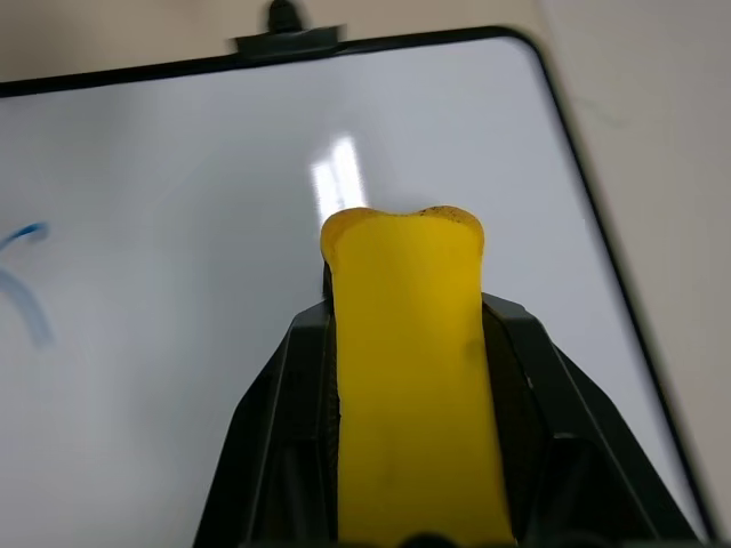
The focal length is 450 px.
In this image, the depth of the yellow eraser near (415, 377) is roughly 7.8 cm.
The picture puts the point at (144, 364) at a depth of 10.4 cm.
The distance from the camera to the point at (310, 438) is 6.0 cm.
The point at (296, 207) lies at roughly 11.7 cm from the camera.
Along the camera's viewing axis, the point at (113, 308) is 10.8 cm out.
By my estimate, the point at (275, 70) is 12.3 cm from the camera.
The point at (419, 454) sits 7.3 cm from the camera.
